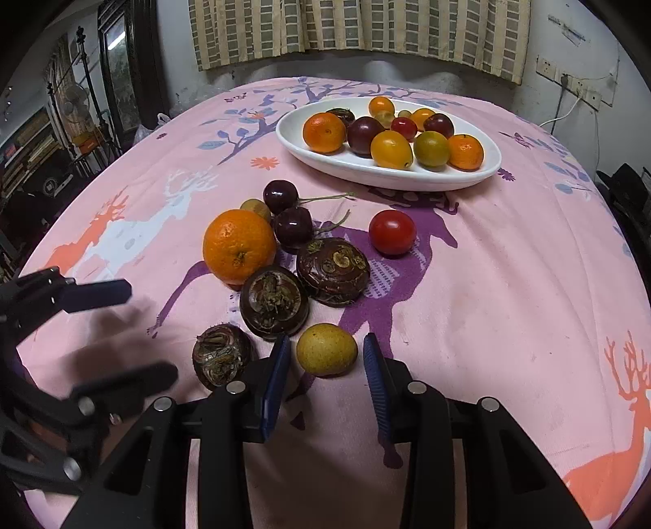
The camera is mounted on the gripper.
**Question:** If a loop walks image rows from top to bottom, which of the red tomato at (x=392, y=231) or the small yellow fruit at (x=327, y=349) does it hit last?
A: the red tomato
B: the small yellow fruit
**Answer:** B

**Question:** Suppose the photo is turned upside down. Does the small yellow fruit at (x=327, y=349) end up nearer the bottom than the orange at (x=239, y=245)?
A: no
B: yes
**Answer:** A

